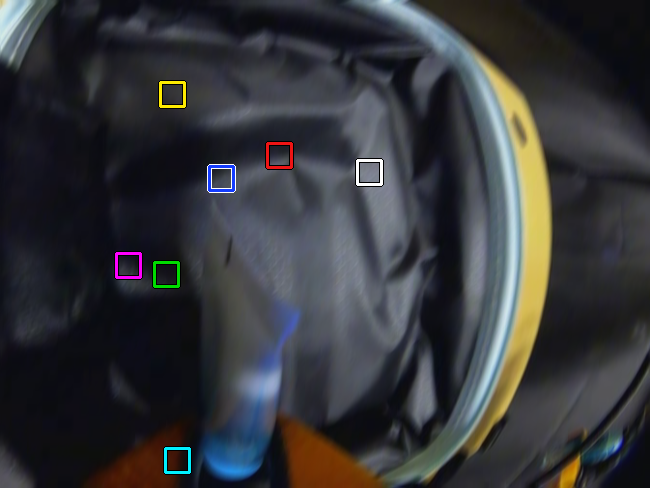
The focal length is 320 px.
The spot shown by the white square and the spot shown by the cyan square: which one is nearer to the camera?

The spot shown by the cyan square.

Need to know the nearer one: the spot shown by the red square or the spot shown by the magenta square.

The spot shown by the magenta square.

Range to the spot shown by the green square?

0.115 m.

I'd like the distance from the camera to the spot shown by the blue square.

0.131 m.

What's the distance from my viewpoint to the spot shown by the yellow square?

0.114 m.

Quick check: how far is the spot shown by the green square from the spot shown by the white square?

0.129 m.

